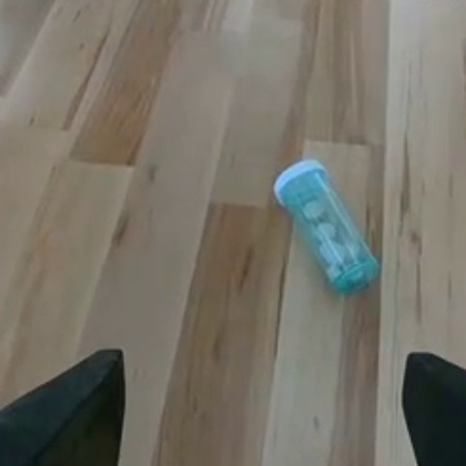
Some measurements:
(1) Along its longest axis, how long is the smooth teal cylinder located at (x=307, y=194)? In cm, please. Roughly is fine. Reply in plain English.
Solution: It comes to about 7 centimeters.
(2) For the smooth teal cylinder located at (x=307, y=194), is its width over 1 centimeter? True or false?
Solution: True
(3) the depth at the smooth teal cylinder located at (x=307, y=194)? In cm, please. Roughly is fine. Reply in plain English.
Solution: About 30 centimeters from the camera.
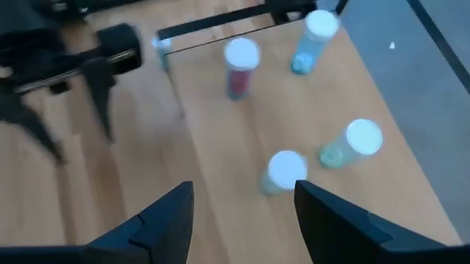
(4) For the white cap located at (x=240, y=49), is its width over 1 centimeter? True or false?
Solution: True
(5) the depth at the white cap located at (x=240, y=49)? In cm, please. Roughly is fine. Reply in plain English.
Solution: About 20 centimeters from the camera.
